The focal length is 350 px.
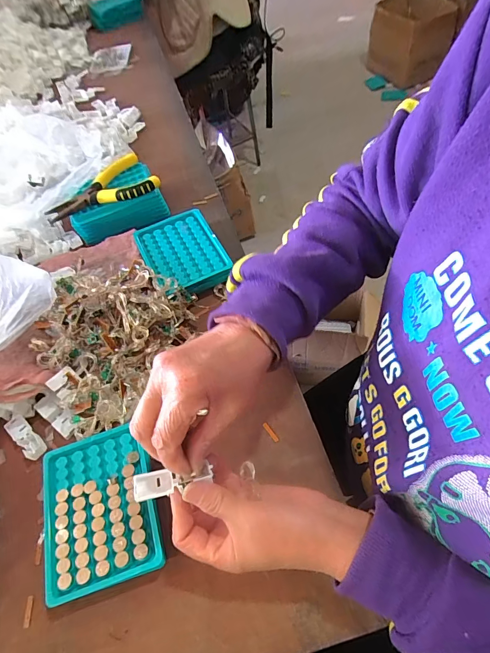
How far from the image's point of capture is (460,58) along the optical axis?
219 mm

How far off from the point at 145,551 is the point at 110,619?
60mm

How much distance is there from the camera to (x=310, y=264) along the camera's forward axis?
0.293 metres

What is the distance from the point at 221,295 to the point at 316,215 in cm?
15.6

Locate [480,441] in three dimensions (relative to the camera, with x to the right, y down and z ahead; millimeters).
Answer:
(134, 67, 190)

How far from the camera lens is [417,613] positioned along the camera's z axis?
0.197 m

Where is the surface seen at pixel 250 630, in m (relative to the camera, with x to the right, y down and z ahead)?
(0.004, 0.228, 0.233)

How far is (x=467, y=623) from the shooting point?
0.181 metres

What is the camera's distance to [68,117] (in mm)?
795

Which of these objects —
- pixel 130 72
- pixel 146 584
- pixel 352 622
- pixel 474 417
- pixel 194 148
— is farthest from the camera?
pixel 130 72

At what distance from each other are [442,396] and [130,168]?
53.7 centimetres

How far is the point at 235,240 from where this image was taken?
1.787 ft

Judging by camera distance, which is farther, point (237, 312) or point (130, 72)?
point (130, 72)

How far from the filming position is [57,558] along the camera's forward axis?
0.267m

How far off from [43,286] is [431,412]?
0.373 meters

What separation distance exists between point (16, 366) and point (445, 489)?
40.2 centimetres

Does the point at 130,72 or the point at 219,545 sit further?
the point at 130,72

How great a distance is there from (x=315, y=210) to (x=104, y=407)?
0.276 meters

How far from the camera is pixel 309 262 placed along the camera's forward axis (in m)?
0.292

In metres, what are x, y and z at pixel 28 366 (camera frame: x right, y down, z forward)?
(-0.226, 0.046, 0.373)

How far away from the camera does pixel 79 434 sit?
1.117ft

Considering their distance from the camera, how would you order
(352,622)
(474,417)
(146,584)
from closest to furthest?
(474,417)
(352,622)
(146,584)

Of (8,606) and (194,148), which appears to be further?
(194,148)
